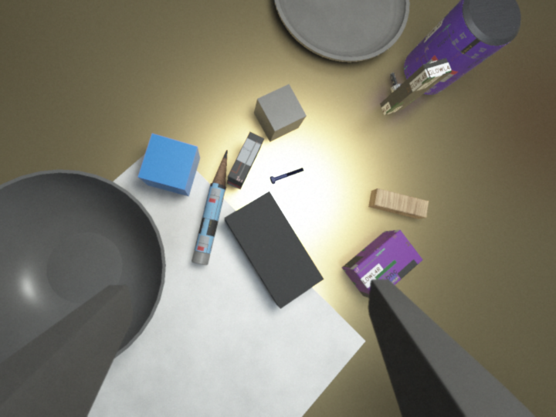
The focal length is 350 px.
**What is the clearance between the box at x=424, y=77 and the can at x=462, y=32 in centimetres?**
2 cm

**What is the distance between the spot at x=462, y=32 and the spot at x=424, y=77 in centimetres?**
6 cm

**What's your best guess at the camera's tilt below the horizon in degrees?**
79°

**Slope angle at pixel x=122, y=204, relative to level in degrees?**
59°

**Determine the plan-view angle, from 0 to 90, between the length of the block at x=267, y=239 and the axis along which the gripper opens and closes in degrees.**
59°

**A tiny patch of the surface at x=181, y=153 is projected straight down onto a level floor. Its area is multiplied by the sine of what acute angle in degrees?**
90°

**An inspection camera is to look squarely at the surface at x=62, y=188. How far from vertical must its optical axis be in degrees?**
62°

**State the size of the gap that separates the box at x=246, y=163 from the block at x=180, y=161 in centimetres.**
4 cm

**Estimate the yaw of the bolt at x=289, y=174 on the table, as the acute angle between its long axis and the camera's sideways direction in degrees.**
21°

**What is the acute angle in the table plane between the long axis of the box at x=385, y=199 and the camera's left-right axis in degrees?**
12°

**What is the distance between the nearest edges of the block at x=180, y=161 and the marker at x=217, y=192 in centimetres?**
2 cm

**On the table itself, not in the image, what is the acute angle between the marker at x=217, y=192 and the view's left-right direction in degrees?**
78°

